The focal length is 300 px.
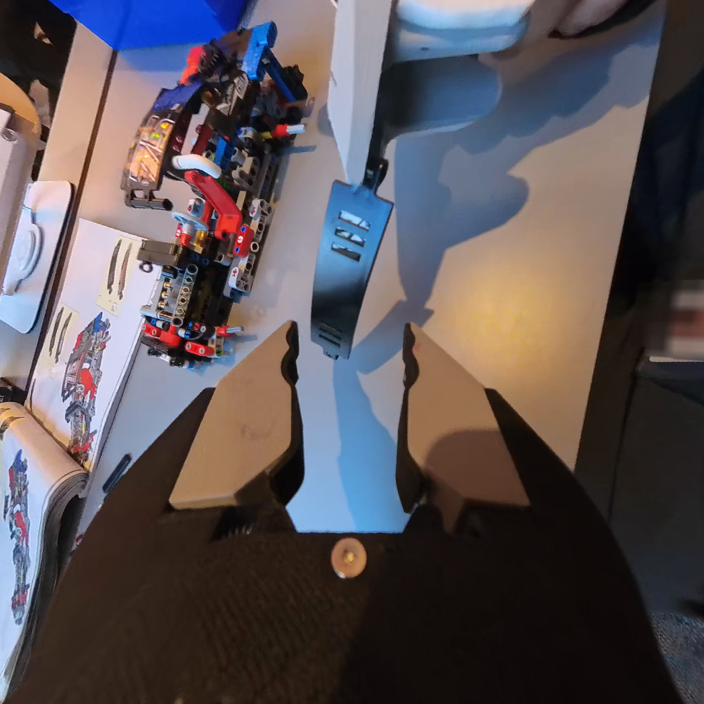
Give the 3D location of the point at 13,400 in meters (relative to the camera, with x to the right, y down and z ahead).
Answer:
(-0.473, 0.067, 0.412)

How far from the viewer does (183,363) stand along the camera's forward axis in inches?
9.15

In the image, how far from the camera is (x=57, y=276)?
0.40m

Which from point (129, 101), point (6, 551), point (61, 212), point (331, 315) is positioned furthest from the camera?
point (61, 212)

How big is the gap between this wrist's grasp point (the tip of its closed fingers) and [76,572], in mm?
124

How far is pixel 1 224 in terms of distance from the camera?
330mm

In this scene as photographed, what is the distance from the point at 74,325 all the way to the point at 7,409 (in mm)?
131

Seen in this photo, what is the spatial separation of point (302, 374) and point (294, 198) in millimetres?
138

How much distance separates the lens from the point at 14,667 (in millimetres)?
285

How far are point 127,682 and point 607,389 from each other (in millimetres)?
226

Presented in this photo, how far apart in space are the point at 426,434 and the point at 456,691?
4.5 centimetres

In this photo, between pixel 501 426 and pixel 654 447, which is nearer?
pixel 501 426

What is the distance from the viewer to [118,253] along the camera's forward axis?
1.092 ft

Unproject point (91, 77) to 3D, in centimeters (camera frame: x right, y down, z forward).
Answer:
(-38.4, -40.4, 43.5)

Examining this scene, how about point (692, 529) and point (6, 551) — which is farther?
point (6, 551)

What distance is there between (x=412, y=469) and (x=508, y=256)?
13.8 centimetres

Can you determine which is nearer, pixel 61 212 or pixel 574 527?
pixel 574 527

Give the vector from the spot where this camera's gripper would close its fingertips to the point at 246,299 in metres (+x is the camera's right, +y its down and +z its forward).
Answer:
(-0.086, -0.028, 0.089)

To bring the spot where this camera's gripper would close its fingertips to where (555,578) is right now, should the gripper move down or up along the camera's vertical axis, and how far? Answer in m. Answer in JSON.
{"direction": "down", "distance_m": 0.054}

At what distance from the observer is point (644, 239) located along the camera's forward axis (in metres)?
0.15

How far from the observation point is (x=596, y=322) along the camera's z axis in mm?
139

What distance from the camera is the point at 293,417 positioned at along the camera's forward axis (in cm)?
8.2

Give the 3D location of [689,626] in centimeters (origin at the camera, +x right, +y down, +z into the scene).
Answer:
(64.5, 52.6, 56.5)

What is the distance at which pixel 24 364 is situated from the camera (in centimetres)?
41.4

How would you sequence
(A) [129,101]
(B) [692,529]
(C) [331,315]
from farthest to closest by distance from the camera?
(A) [129,101] > (B) [692,529] > (C) [331,315]

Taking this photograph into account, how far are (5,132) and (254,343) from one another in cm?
40.0

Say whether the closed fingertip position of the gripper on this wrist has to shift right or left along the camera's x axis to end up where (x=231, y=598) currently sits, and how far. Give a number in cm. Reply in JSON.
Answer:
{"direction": "left", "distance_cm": 1.8}
